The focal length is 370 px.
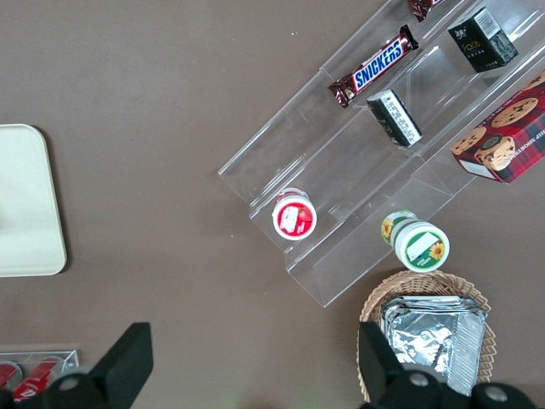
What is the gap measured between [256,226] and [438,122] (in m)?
0.333

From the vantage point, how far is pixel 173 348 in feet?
2.216

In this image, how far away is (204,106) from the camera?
0.570m

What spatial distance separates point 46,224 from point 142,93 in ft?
0.896

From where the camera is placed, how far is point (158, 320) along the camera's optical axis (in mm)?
663

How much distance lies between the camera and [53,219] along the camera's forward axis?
0.613 metres

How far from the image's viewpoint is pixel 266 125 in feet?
1.878

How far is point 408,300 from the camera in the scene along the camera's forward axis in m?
0.592

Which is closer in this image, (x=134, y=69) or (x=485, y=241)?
(x=134, y=69)

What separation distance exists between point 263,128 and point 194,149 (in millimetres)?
116

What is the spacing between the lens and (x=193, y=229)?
619mm

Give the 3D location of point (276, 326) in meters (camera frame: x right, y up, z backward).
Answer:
(0.007, -0.222, -0.662)

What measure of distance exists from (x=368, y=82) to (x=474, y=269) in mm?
390

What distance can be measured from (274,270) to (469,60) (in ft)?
1.393

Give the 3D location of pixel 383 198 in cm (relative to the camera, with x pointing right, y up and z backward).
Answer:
(16.8, 0.9, -54.7)

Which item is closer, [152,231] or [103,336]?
[152,231]

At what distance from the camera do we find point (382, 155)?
0.585m

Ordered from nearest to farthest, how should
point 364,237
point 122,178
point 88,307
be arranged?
point 364,237, point 122,178, point 88,307

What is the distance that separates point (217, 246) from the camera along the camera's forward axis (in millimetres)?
625

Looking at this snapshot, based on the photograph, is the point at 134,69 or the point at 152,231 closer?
the point at 134,69

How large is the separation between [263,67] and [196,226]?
280 millimetres

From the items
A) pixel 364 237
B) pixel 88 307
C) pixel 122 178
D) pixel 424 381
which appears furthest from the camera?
pixel 88 307

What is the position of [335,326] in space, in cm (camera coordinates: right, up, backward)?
(11.5, -22.3, -66.2)
